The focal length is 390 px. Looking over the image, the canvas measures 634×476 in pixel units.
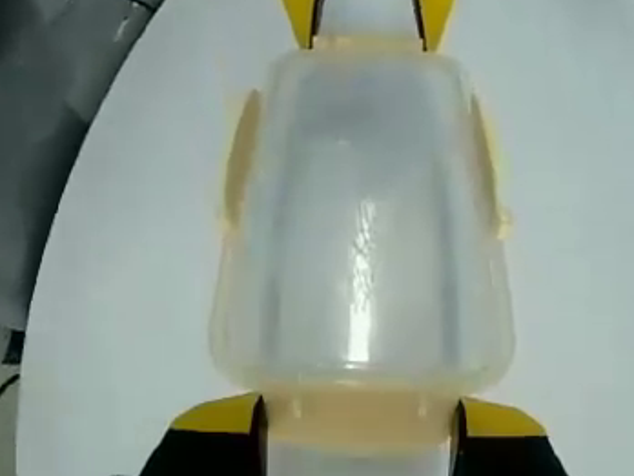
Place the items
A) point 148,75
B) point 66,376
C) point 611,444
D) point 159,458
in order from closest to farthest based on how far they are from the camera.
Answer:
point 159,458 → point 611,444 → point 66,376 → point 148,75

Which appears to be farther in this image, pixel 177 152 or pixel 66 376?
pixel 177 152

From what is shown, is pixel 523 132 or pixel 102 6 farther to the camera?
pixel 102 6

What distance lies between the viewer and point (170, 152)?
0.275 m

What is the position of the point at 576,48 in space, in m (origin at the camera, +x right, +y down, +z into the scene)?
(0.276, -0.202, 0.305)

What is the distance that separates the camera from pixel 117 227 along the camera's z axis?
253mm

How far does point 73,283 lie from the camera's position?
23.7 cm

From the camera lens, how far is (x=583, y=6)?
1.125 ft

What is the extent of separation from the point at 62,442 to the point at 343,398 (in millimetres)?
216

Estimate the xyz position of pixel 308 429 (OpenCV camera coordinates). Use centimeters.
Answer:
(-0.4, 6.2, 11.4)

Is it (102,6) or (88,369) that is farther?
(102,6)

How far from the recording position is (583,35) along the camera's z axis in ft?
1.034

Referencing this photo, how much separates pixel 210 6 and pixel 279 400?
40.7 cm

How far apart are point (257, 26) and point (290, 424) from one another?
0.349 meters

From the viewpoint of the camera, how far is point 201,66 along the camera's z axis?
0.314 metres

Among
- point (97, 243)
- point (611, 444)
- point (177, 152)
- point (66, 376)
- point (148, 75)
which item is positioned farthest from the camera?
point (148, 75)

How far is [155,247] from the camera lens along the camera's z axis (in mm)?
244

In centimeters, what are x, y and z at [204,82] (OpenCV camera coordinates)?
(-10.0, -13.2, 30.4)

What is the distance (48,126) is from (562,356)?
0.460 m

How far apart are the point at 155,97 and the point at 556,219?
0.339 metres

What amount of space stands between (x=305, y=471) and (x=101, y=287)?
0.176 metres

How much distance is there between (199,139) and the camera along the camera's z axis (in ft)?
0.912

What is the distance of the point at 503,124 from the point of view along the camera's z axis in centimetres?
26.6
